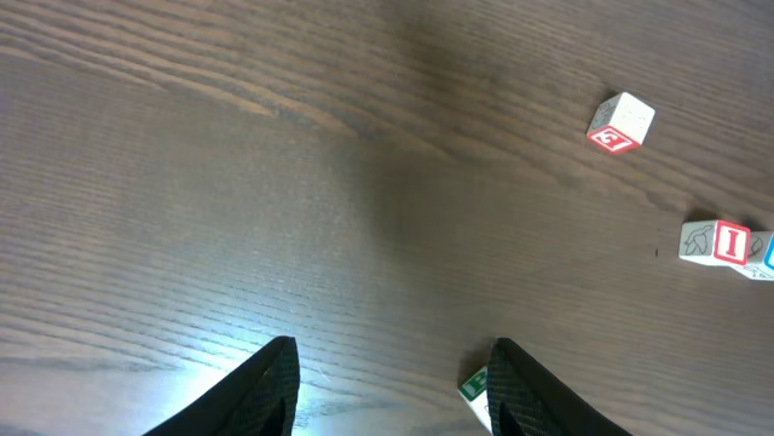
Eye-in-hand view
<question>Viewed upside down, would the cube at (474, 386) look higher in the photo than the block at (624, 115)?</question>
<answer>yes</answer>
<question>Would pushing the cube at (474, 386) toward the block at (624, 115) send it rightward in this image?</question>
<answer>yes</answer>
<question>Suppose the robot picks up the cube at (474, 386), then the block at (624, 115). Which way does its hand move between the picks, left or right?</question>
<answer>right</answer>
